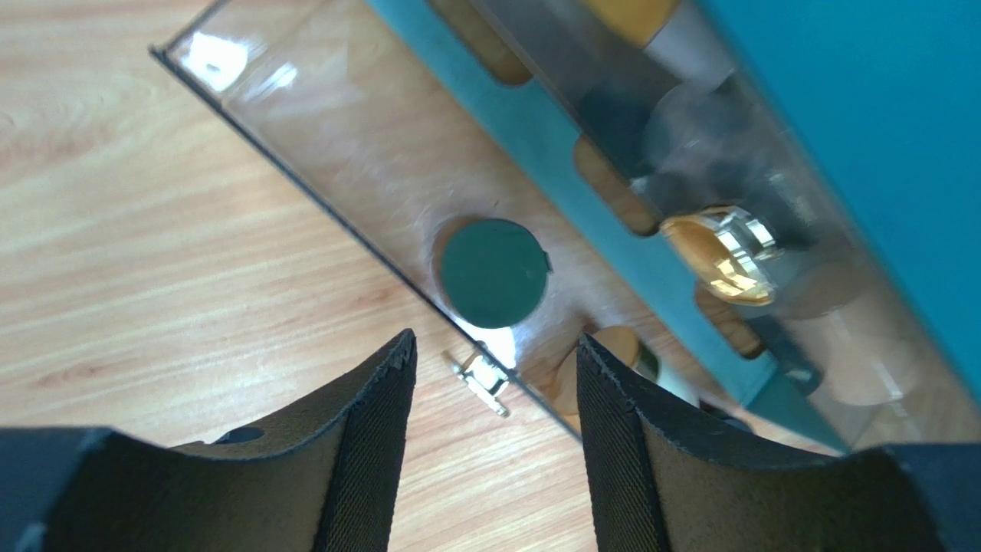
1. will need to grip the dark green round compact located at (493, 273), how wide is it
55 mm
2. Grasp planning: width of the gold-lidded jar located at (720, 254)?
25 mm
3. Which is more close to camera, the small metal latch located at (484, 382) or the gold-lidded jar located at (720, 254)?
The gold-lidded jar
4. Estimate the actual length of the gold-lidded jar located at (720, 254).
35 mm
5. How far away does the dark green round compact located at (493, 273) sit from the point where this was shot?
257 mm
